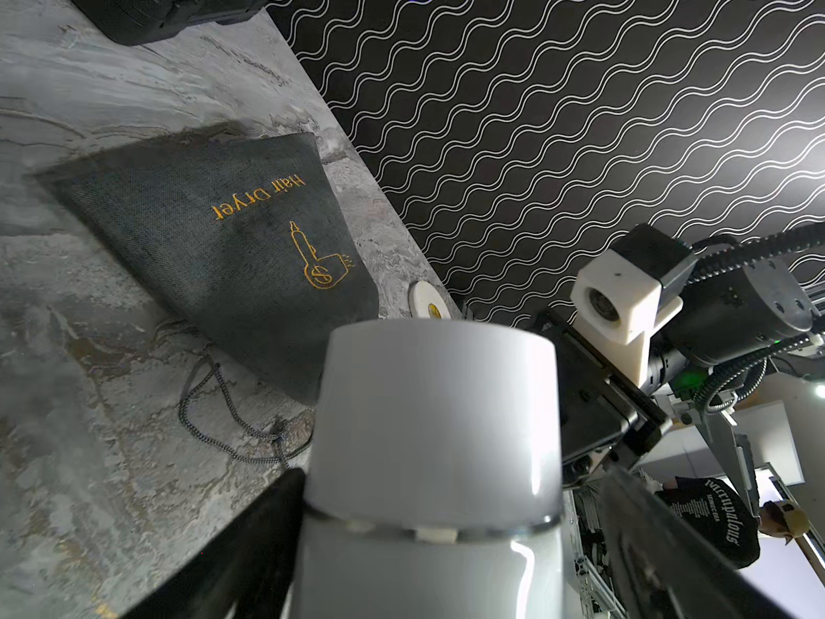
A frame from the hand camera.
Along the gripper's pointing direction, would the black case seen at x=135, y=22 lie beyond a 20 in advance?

No.

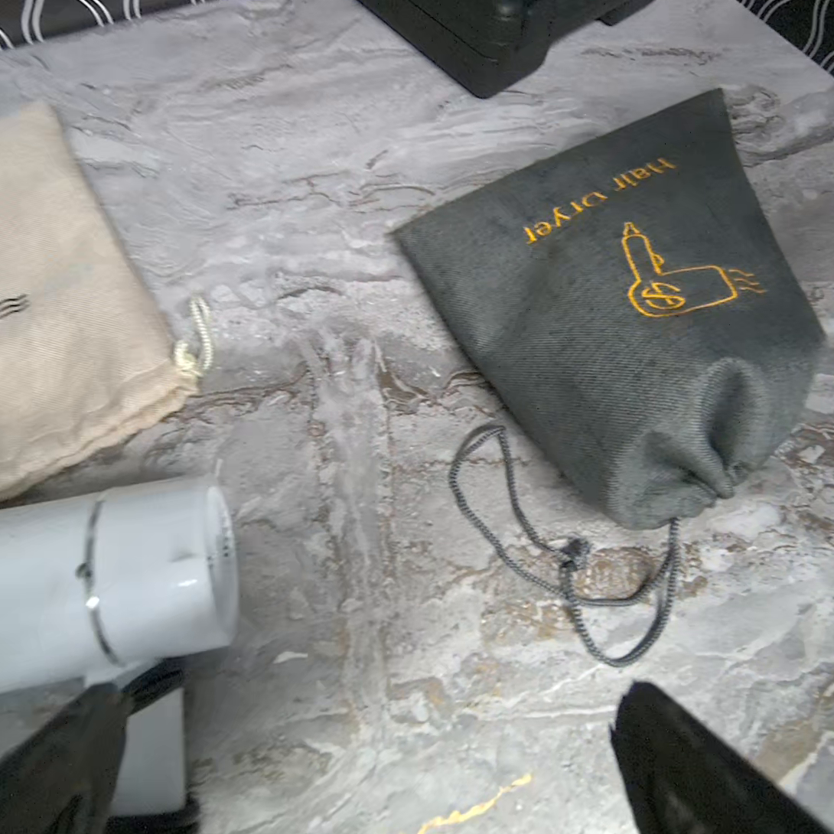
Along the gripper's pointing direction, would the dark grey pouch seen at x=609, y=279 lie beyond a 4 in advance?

Yes.

